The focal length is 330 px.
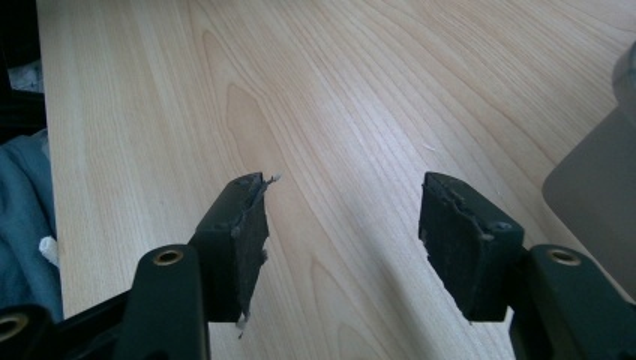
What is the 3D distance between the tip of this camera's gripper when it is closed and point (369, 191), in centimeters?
5.9

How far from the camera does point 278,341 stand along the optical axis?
0.146 m

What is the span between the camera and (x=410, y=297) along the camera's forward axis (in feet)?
0.475

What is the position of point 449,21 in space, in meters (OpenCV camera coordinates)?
(0.084, -0.101, 0.207)

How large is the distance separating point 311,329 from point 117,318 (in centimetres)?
9.6

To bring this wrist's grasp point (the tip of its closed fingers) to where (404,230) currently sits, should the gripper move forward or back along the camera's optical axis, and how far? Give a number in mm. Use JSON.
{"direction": "forward", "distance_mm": 45}

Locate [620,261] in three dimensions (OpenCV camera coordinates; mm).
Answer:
(120, 32, 128)

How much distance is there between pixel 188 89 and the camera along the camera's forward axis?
218 millimetres

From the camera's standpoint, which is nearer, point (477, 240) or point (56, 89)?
point (477, 240)

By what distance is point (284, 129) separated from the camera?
0.192 meters

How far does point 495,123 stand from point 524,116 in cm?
1.5

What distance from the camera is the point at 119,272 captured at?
6.75 inches

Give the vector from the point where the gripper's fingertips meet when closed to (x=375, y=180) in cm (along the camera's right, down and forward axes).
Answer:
(2.2, -0.6, 5.8)

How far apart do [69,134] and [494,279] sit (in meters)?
0.259

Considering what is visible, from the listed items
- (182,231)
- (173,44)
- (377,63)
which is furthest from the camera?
(173,44)

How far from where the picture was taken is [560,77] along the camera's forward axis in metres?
0.178

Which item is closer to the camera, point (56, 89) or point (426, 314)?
point (426, 314)

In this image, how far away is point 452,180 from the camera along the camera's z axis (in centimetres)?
9.4

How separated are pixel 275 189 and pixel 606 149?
140 millimetres

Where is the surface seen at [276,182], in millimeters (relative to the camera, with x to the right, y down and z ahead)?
(-22, 1, 179)

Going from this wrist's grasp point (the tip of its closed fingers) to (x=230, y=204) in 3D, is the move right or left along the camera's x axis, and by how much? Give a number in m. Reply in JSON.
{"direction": "left", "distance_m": 0.031}

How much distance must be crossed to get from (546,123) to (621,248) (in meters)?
0.071

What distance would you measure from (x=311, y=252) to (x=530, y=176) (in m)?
0.114

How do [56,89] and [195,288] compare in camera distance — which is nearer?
[195,288]

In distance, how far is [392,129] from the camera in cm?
18.1

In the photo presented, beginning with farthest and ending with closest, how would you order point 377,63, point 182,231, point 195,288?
point 377,63, point 182,231, point 195,288

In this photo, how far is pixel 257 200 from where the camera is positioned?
8.8 cm
